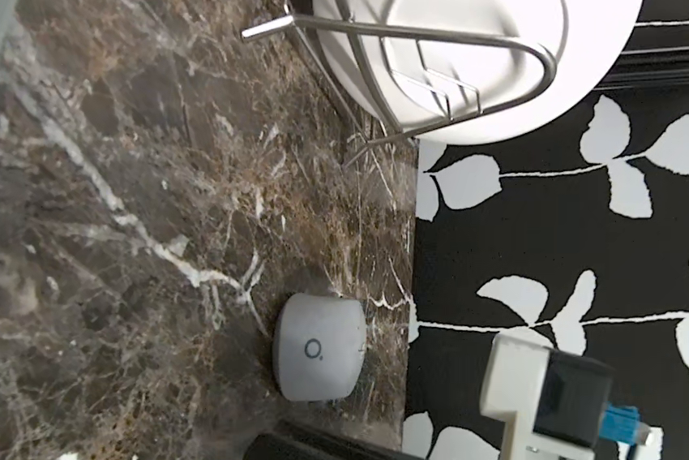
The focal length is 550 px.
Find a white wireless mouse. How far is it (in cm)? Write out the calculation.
Pixel: (318, 342)
Edge pixels: (312, 400), (325, 297)
Size in the image = √((325 - 312)² + (400 - 297)²) = 104 px
Actual size ≈ 5.9 cm
Distance = focal length · actual size / size in the image = 550 · 5.9 / 104 = 31.2 cm
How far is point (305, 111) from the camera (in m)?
0.360
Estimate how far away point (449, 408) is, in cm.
72.1
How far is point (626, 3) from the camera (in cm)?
31.8
